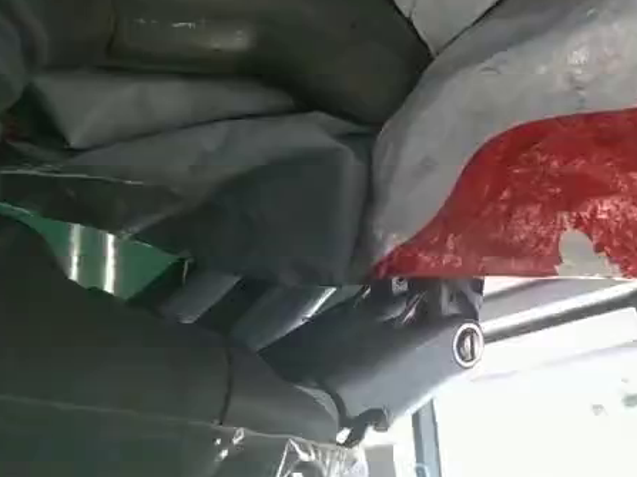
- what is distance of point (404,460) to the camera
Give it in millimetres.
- 2829 millimetres
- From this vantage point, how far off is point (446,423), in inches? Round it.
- 111 inches
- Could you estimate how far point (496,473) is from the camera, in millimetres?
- 2580 millimetres
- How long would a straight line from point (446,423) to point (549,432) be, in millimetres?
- 504 millimetres
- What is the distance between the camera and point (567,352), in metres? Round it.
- 2.53 metres
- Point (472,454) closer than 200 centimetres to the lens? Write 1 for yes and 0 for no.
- 0
